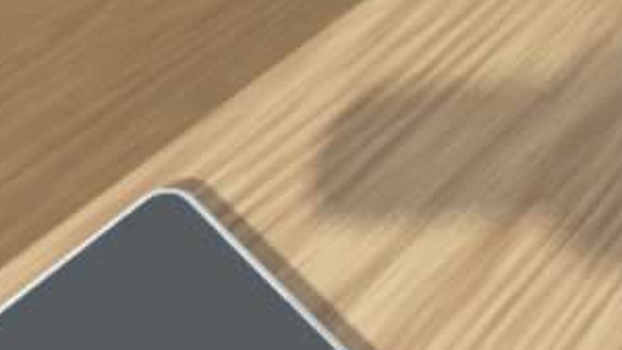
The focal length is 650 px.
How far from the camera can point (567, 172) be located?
0.710ft

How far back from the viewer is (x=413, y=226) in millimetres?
213

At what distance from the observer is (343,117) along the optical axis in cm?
23.3

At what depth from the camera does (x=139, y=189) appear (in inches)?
8.94

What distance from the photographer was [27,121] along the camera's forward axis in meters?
0.621

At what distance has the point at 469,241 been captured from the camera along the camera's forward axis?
21.0 cm

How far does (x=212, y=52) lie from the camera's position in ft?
2.378

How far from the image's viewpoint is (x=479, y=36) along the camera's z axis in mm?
243
